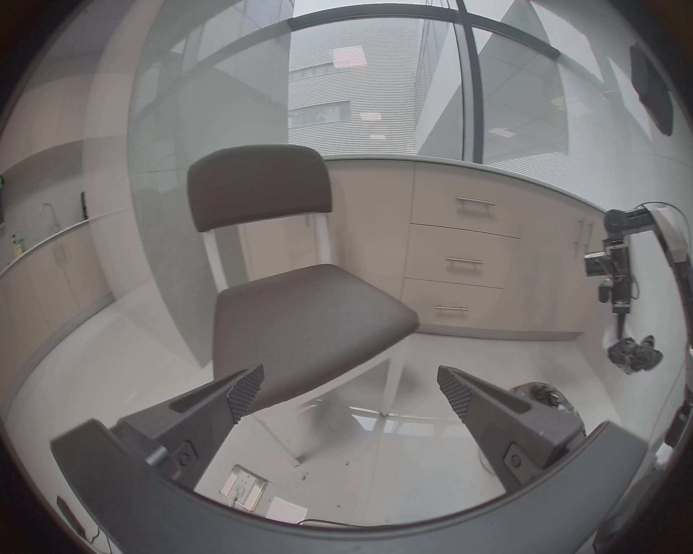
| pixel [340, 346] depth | 27.9 cm. |
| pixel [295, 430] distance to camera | 49.1 cm. |
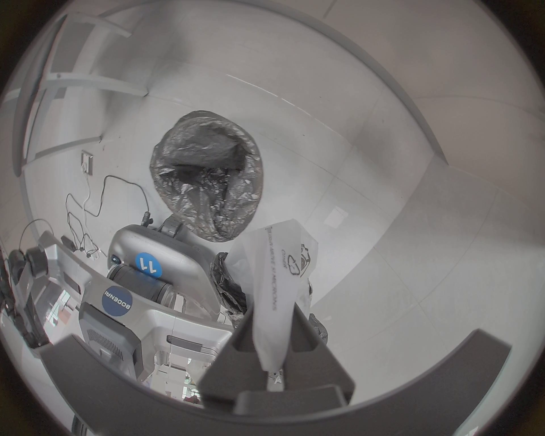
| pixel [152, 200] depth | 52.3 cm. |
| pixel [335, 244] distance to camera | 71.7 cm. |
